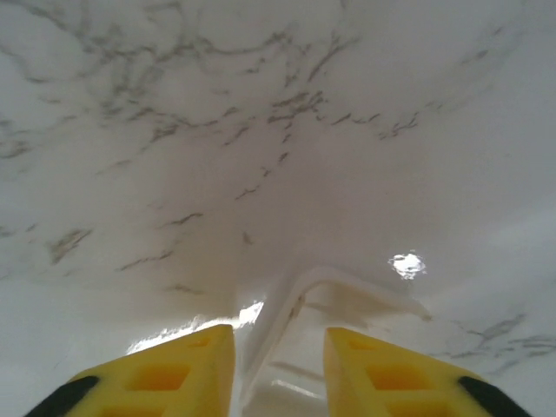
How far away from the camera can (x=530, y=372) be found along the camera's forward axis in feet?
0.369

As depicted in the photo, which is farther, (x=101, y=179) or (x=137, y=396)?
(x=101, y=179)

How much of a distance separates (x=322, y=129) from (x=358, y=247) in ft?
0.112

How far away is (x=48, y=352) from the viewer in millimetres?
102

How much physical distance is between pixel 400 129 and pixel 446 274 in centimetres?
4.5

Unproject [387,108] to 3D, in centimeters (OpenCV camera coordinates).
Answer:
(2.7, -2.6, 8.5)

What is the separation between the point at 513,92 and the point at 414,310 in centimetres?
6.5

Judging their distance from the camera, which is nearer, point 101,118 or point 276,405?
point 101,118

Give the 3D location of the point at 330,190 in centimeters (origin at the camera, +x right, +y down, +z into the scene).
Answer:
(1.4, -0.5, 9.1)

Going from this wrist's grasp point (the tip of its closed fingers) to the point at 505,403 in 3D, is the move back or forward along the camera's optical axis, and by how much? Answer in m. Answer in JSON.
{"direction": "back", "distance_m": 0.038}

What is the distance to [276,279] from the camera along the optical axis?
0.098m

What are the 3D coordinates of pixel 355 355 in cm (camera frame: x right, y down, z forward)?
(1.7, 3.1, 7.2)

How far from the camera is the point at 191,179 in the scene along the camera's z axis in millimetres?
88

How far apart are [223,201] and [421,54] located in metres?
0.061

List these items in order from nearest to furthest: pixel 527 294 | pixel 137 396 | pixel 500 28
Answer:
pixel 137 396, pixel 500 28, pixel 527 294

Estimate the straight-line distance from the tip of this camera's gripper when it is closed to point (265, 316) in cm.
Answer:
1.1

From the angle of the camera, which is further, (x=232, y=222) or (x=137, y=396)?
(x=232, y=222)

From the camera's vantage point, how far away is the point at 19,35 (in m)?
0.077

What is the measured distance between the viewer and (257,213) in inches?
3.62

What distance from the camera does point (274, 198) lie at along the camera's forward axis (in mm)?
91

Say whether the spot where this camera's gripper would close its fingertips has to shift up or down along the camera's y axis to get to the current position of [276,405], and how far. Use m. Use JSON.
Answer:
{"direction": "down", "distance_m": 0.028}

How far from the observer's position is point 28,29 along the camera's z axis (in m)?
0.077

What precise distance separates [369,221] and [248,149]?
0.038 m

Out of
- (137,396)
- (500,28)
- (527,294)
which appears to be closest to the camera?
(137,396)

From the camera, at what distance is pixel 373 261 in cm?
9.8

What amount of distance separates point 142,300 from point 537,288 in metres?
0.118

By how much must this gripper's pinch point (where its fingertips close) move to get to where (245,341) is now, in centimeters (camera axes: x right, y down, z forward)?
(-1.0, 0.4, 1.1)
